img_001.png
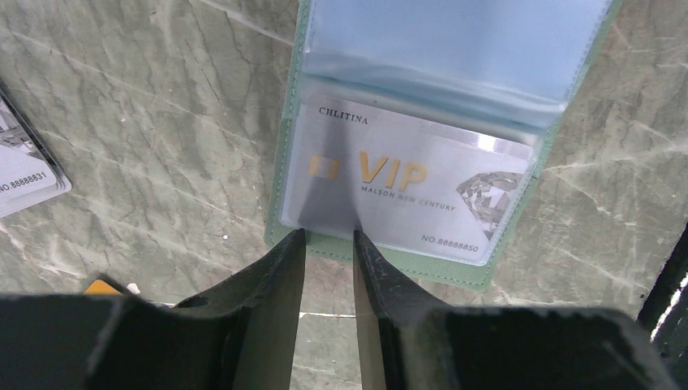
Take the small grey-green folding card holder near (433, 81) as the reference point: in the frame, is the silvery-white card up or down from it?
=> down
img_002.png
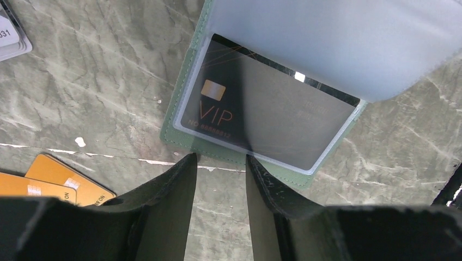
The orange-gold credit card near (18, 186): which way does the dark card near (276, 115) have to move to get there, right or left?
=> left
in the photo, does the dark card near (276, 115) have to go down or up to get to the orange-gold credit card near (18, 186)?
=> down
